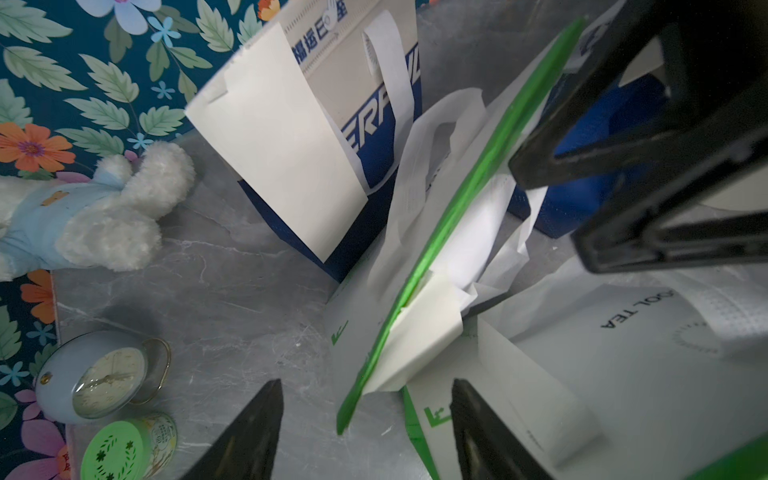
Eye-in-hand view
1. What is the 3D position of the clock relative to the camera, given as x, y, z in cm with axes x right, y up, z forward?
(-29.9, -13.5, 29.1)
